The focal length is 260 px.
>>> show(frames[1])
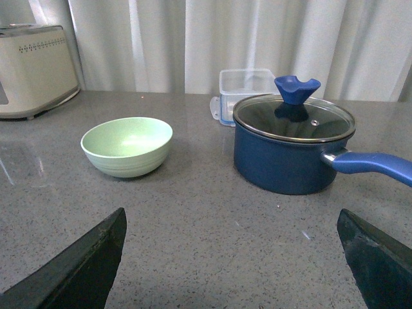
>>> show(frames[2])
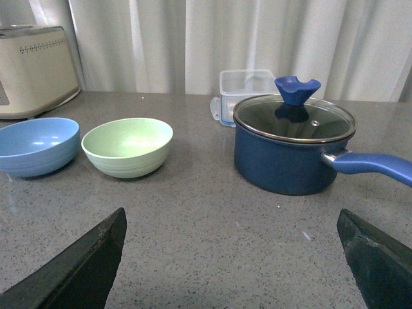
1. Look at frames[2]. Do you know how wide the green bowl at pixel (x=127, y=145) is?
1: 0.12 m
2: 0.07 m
1
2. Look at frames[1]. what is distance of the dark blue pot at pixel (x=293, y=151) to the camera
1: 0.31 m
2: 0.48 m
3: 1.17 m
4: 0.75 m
1
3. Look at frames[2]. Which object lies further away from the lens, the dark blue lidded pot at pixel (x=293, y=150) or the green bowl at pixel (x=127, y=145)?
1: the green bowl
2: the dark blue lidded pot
1
